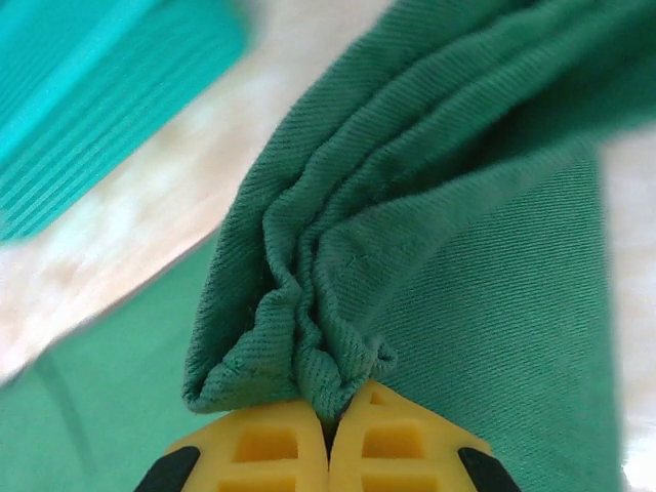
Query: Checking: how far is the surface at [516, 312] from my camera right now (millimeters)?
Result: Close to 187 mm.
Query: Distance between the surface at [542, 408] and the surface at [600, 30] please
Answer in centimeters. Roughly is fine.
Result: Close to 17 cm.
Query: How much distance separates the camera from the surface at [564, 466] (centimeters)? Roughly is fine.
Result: Roughly 18 cm.
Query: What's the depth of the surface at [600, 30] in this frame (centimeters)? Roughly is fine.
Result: Its depth is about 17 cm.
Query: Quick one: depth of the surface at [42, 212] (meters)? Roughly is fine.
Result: Maybe 0.31 m.
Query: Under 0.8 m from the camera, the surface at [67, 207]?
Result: Yes
